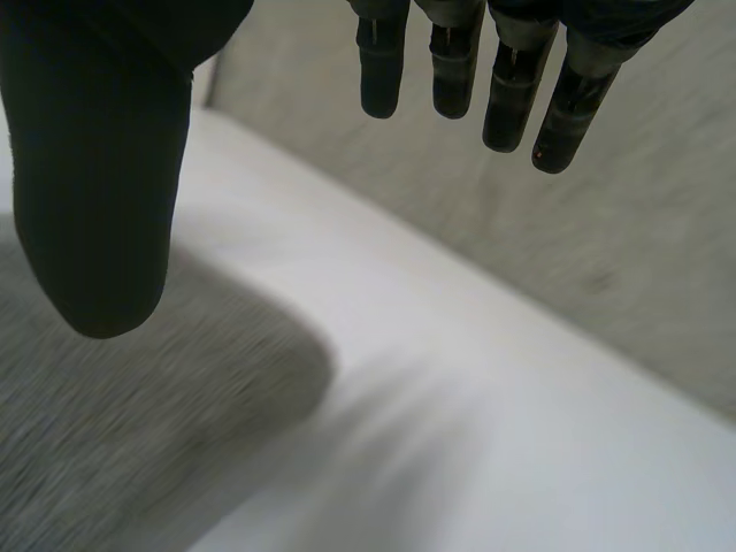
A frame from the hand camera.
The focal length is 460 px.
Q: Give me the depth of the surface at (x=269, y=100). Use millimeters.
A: About 827 mm.
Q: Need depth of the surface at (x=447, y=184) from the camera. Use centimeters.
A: About 66.4 cm.
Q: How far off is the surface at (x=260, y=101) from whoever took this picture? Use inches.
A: About 33.1 in from the camera.
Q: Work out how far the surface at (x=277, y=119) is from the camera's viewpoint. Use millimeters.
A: The surface at (x=277, y=119) sits about 824 mm away.
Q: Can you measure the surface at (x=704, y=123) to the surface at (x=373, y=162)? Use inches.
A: Just about 16.9 in.
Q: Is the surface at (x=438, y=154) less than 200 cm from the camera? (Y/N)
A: Y
